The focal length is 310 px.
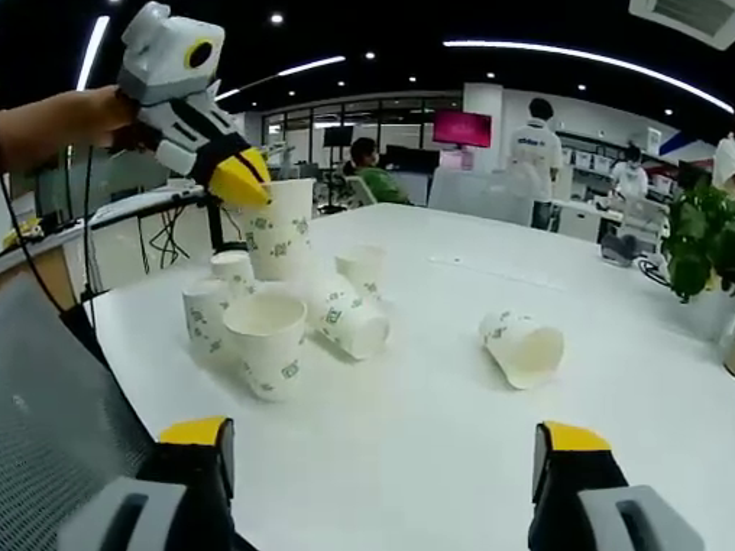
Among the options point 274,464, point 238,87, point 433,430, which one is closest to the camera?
point 274,464

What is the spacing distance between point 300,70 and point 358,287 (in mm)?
5187

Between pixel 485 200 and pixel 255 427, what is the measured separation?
1187 mm

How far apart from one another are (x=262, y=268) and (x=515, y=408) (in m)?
0.269

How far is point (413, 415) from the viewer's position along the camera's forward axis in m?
0.249

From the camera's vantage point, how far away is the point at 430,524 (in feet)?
0.488

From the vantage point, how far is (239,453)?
198mm

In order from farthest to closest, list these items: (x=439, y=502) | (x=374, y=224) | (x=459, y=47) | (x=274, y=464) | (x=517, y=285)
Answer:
(x=459, y=47), (x=374, y=224), (x=517, y=285), (x=274, y=464), (x=439, y=502)

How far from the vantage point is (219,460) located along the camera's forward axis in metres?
0.070

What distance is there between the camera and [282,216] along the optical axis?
0.231 m

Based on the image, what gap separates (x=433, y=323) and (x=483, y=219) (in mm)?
908

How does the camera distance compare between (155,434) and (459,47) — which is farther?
(459,47)

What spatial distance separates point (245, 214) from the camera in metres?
0.233

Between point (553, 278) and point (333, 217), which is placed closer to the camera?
point (553, 278)

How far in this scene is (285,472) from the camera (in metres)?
0.188

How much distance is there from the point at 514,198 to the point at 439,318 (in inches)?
36.46

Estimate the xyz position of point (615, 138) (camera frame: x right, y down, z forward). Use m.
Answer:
(4.096, -2.335, 3.424)

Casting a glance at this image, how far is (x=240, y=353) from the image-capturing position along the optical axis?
0.241m

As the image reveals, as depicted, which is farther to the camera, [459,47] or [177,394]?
[459,47]

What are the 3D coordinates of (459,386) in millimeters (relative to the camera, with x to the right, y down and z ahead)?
(92, 113, 283)

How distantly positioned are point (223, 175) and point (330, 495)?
9.39 inches

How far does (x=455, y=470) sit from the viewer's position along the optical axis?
0.190 metres

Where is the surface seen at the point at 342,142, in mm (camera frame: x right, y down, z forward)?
(-413, -2090, 4460)
